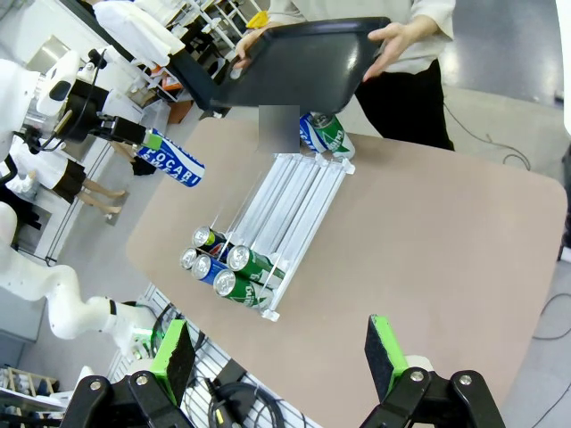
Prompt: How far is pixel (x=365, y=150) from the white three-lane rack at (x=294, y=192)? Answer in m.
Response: My estimate is 0.192 m.

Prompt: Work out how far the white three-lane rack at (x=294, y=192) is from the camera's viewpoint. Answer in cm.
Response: Somewhere near 76.6 cm.

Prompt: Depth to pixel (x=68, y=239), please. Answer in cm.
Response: That's 360.0 cm.

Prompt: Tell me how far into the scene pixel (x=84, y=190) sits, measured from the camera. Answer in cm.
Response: Looks like 274.1 cm.

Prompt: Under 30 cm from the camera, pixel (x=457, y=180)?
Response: No

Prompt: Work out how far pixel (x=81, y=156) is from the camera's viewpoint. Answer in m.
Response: Somewhere near 3.372 m.

